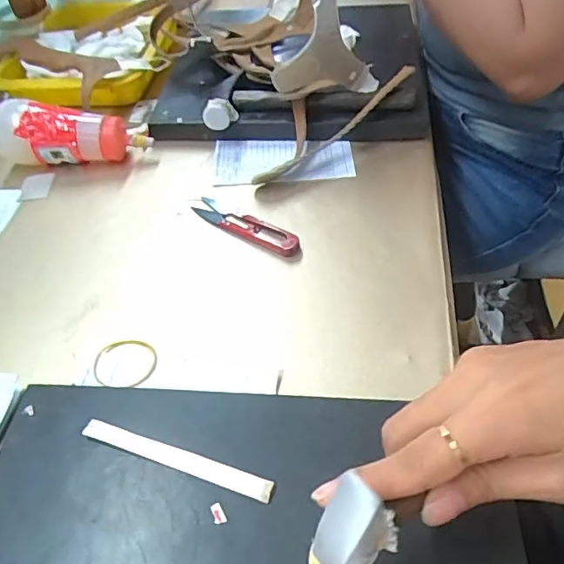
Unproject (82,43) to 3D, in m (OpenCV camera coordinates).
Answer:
(-0.264, -0.316, 0.709)

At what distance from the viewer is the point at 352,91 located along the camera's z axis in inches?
21.53

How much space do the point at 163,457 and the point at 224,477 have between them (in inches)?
1.61

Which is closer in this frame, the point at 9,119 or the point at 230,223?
the point at 230,223

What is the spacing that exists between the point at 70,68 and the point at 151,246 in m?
0.286

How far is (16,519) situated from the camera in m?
0.304

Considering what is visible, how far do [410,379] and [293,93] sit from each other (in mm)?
314

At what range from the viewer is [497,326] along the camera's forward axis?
41.30 inches

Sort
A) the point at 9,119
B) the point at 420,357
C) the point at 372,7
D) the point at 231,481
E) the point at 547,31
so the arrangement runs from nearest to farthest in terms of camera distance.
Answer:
1. the point at 231,481
2. the point at 420,357
3. the point at 547,31
4. the point at 9,119
5. the point at 372,7

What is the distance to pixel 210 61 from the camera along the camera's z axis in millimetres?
640

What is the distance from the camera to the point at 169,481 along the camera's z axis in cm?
31.1

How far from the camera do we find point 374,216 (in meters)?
0.494

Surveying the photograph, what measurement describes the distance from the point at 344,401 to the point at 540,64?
0.362m

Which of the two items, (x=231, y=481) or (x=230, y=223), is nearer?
(x=231, y=481)

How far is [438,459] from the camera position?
0.695 feet

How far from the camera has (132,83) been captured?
2.016 ft

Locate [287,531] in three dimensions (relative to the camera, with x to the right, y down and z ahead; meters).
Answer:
(0.003, 0.134, 0.288)

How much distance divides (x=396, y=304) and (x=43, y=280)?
0.298 meters

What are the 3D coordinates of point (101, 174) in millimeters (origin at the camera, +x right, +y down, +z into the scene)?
(-187, -111, 555)

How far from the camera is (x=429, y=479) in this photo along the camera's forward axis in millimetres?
212

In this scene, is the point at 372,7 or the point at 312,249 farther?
the point at 372,7

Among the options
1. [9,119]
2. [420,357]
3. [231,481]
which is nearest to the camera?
[231,481]

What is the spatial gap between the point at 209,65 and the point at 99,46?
17.7 cm
